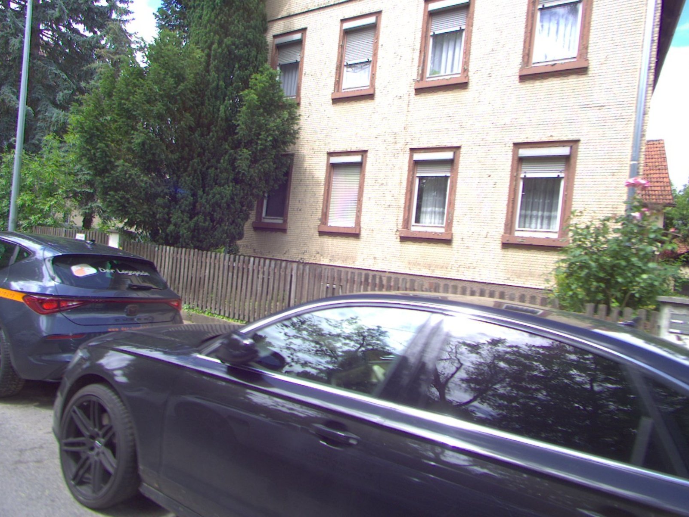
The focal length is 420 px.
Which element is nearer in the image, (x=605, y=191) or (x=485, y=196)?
(x=605, y=191)

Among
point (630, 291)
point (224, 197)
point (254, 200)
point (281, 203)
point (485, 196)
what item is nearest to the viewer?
point (630, 291)

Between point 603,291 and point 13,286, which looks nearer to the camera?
point 13,286

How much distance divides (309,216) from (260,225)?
4.76 feet

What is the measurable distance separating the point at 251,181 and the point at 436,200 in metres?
4.02

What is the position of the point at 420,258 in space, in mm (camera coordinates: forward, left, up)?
(8755, -1563, -9)

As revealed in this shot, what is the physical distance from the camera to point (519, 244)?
781 cm

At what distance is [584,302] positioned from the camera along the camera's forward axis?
18.3 feet

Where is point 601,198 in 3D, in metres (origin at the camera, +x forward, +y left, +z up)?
(7.29, -4.30, 0.97)

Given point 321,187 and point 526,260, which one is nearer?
point 526,260

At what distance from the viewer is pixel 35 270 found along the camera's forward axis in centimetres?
371

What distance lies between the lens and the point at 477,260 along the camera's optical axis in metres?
8.24

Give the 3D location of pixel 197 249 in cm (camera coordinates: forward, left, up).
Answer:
(950, 331, 19)

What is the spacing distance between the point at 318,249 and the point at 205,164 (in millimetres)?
3080

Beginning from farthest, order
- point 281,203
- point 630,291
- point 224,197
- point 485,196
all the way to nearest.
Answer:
point 281,203, point 224,197, point 485,196, point 630,291

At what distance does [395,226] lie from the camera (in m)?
9.03

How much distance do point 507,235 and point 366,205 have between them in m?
3.01

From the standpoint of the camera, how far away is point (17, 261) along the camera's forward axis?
3.89 metres

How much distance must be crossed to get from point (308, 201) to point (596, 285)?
21.4ft

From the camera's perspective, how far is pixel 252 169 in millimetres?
9188

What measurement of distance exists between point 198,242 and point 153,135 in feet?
7.49

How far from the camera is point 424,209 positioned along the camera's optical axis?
9192 mm

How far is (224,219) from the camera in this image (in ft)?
29.6
